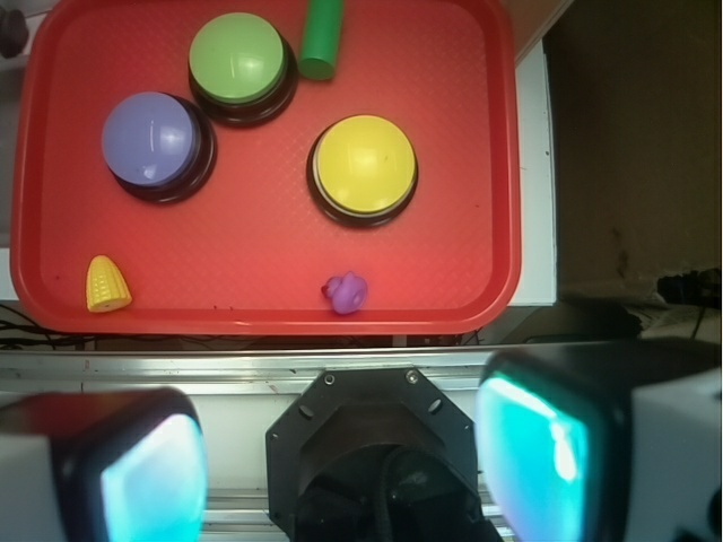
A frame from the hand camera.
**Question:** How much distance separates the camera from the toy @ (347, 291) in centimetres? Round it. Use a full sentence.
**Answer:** The range from the camera to the toy @ (347, 291) is 27 cm.

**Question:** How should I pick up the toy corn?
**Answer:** Grip it gently across its narrow sides, since its tapered, rounded shape could slip or roll.

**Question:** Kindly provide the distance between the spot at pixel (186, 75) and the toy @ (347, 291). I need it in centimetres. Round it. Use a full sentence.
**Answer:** distance from the spot at pixel (186, 75) to the toy @ (347, 291) is roughly 22 cm

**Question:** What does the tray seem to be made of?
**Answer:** The tray seems to be made of textured plastic.

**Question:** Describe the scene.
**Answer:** A red tray holds three round push buttons in green, blue-purple and yellow, along with a green cylinder, a small yellow toy corn and a small purple object. Below the tray are metal rails and a dark mount, with two blurry gripper fingers glowing blue-green at the bottom of the view. A dim floor with some cables is visible on the right.

